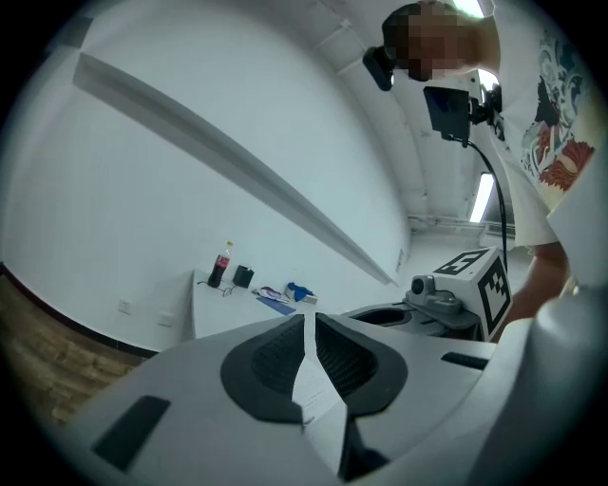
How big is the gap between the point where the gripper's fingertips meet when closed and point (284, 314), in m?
0.716

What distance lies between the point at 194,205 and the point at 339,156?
4.211 feet

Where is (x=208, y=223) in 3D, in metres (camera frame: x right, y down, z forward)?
(-0.610, -0.115, 0.771)

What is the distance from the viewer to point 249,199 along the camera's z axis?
0.922 meters

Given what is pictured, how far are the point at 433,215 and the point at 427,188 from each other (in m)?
0.656

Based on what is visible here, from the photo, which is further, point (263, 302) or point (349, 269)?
point (349, 269)

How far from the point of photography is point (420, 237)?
3.486 meters

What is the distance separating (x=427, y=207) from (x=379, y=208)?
1711mm

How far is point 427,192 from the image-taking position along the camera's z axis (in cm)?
243.7

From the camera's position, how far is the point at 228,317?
1.482 feet

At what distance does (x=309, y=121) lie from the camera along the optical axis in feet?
3.200

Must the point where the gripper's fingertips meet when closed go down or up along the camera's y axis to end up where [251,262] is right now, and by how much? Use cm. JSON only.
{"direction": "down", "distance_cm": 9.2}

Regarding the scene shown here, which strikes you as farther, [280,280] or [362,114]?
[362,114]

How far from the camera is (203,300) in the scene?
469 mm

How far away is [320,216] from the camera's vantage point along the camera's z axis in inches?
49.54

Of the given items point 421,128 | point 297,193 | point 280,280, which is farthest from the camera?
point 421,128

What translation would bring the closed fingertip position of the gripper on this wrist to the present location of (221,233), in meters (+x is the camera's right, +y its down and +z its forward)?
(-0.558, -0.112, 0.721)

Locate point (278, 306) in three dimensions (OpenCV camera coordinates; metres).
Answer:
(-0.180, 0.388, 0.820)

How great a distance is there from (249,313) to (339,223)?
42.24 inches

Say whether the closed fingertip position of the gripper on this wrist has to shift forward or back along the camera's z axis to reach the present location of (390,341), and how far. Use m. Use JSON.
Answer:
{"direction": "back", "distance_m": 0.050}

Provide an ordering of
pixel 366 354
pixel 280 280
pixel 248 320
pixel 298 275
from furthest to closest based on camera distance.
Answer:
pixel 298 275 > pixel 280 280 > pixel 248 320 > pixel 366 354

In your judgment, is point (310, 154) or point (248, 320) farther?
point (310, 154)

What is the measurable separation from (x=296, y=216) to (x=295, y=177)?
34.3cm

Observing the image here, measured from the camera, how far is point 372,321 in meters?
0.145

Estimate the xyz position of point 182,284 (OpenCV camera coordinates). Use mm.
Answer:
(-759, 255, 688)

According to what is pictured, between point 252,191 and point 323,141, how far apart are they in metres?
0.758

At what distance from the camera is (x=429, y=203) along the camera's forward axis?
2.670 metres
